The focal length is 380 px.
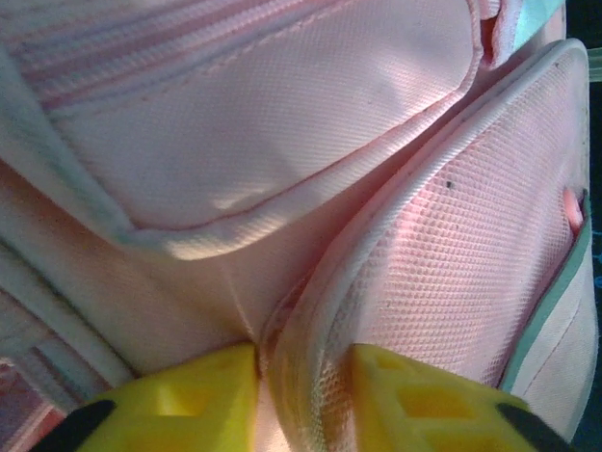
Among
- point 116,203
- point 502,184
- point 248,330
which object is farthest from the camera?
point 502,184

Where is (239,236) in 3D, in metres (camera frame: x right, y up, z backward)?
(-0.012, -0.002, -0.070)

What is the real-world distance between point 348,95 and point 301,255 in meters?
0.04

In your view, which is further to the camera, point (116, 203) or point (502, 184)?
point (502, 184)

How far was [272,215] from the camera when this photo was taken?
0.07 m

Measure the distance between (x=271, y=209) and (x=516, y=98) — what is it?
0.308ft

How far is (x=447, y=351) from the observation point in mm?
114

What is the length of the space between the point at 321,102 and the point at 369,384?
0.06 m

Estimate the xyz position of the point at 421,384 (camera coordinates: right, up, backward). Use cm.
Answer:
(2.3, -3.0, -7.0)

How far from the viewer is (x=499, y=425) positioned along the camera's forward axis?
0.06 metres

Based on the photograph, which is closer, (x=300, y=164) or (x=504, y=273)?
(x=300, y=164)

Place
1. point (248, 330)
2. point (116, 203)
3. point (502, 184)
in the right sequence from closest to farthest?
point (116, 203)
point (248, 330)
point (502, 184)

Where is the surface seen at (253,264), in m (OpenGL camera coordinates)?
(-0.010, -0.008, -0.079)

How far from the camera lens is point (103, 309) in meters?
0.07

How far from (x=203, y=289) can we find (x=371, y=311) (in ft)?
0.13

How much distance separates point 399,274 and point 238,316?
4.1 cm

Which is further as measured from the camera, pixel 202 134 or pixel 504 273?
pixel 504 273

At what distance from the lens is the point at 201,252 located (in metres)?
0.07

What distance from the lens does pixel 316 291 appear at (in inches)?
3.24

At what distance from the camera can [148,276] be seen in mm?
70

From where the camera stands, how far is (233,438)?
0.07 meters

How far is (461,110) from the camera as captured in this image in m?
0.11

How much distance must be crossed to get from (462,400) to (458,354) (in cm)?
5.8
